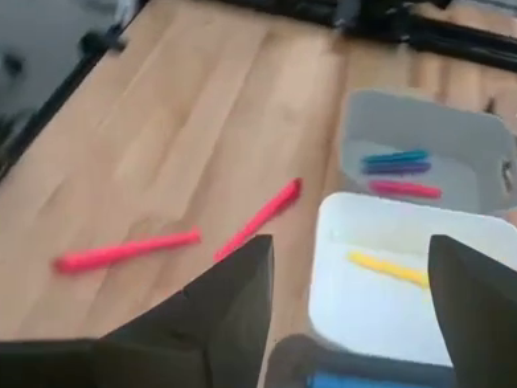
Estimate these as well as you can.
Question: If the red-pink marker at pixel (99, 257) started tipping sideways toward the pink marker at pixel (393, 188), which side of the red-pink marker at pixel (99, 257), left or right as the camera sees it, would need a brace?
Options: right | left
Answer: right

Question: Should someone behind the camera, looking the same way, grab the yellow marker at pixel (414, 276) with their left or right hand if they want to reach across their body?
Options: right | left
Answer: left

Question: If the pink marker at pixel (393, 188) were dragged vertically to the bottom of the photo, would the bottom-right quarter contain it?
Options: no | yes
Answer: yes

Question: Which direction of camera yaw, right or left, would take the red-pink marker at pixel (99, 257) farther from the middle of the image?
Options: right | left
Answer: right

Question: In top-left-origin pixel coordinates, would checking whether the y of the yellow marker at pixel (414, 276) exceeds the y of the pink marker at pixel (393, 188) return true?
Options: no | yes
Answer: yes

